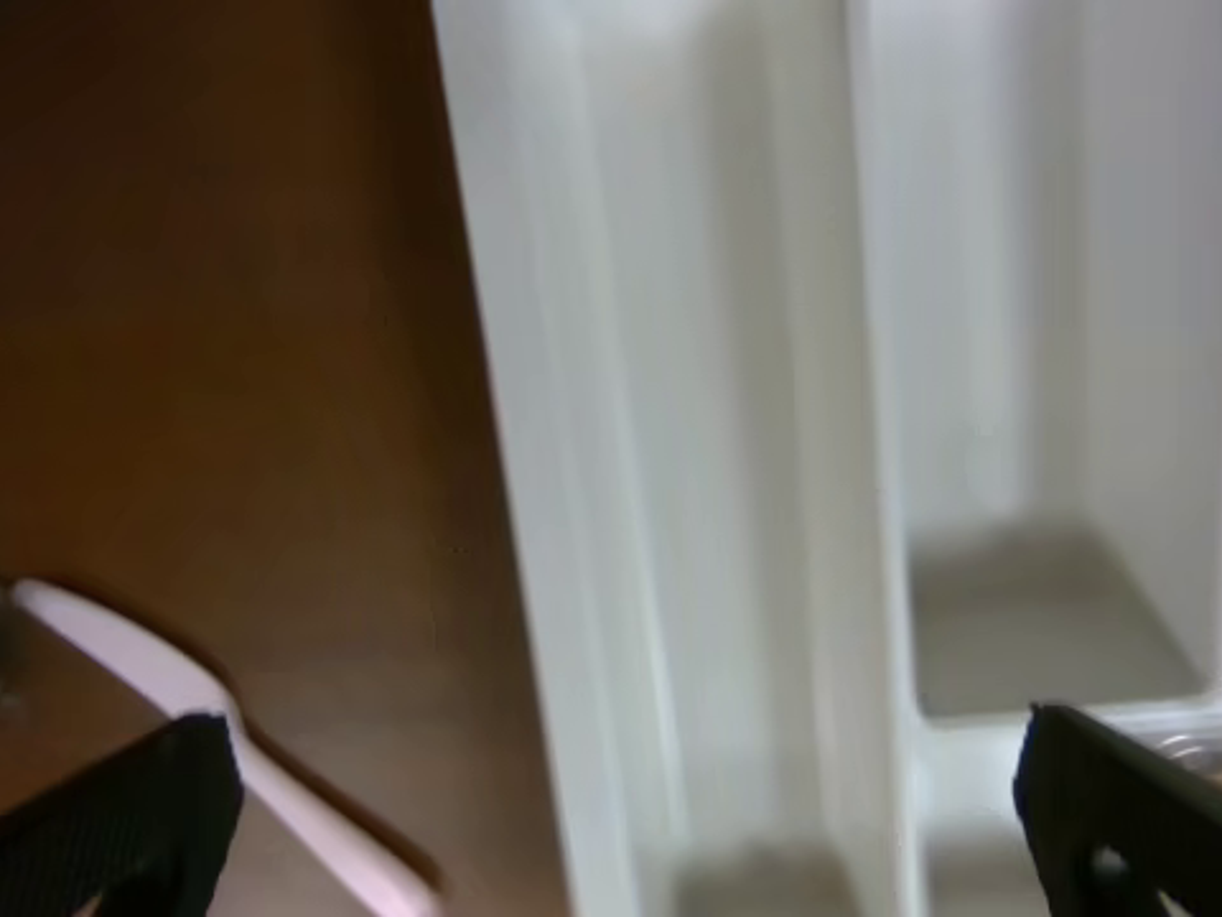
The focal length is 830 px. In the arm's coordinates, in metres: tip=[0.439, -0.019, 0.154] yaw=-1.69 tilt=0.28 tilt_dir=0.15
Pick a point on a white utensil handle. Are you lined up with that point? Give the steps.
White utensil handle: at (306, 818)
Where the gripper would land: (673, 474)
Offset right in the image ≈ -0.127 m
Offset up in the image ≈ -0.126 m
Image right, in the arm's axes = (cos(yaw), sin(yaw)) = (cos(-1.69), sin(-1.69)) = (-0.119, -0.993)
Image up, in the arm's axes = (-sin(yaw), cos(yaw)) = (0.993, -0.119)
Move = offset right × image right + offset up × image up = -0.127 × (-0.119, -0.993) + (-0.126) × (0.993, -0.119) = (-0.110, 0.141) m
Goal = tip + move = (0.439, -0.019) + (-0.110, 0.141) = (0.329, 0.122) m
Distance to move = √((-0.110)² + 0.141²) = 0.179 m
Lined up (within 0.02 m)? 0.179 ≥ 0.02, so no
